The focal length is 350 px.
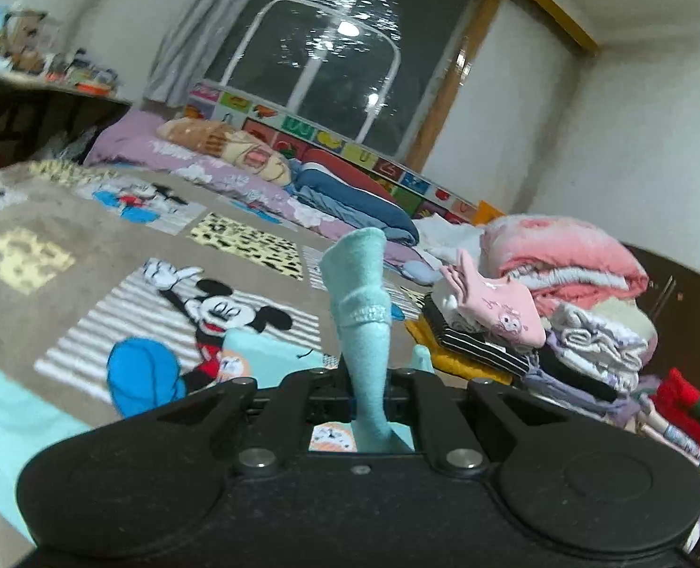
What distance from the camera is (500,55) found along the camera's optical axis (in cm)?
163.5

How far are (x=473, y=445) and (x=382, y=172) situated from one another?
5.912 ft

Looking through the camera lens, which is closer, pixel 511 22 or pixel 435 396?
pixel 435 396

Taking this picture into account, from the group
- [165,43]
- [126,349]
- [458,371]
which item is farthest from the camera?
[165,43]

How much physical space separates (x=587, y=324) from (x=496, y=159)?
1.587 metres

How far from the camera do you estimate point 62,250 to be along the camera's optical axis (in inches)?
14.60

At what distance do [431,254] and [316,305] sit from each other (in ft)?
3.080

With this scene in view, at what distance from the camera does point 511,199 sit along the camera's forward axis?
6.523ft

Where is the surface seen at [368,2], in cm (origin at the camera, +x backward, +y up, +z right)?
(-145.8, 153.5, 8.7)

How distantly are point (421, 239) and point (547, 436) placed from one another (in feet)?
4.926

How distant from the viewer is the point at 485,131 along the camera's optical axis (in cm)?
180.2

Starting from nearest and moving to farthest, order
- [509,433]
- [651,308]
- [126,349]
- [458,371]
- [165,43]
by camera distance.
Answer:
[509,433], [126,349], [458,371], [651,308], [165,43]

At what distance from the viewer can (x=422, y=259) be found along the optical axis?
1388 mm

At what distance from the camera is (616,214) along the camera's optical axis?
1.310 m

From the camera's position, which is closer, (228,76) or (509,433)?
(509,433)

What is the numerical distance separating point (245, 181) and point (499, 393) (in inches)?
50.83

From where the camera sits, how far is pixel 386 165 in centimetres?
174.2

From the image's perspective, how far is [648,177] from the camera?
114.7 centimetres

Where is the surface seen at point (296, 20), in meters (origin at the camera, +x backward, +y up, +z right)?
(-1.423, 1.351, -0.289)

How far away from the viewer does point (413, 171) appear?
1815mm

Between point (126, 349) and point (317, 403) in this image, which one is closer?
point (317, 403)

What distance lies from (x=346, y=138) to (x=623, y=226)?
4.714 ft

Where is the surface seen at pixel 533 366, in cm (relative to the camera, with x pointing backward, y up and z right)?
(-62.6, -16.9, 36.7)
